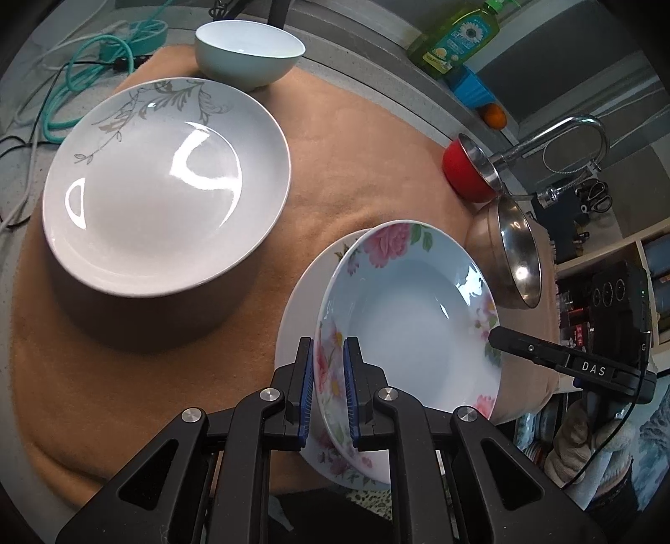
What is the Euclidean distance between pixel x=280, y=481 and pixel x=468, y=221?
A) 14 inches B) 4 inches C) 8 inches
A)
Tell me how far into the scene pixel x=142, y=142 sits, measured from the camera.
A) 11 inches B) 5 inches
B)
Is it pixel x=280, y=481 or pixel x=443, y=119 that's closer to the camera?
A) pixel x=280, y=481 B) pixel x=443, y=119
A)
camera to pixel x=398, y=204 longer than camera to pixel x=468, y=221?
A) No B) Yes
A)
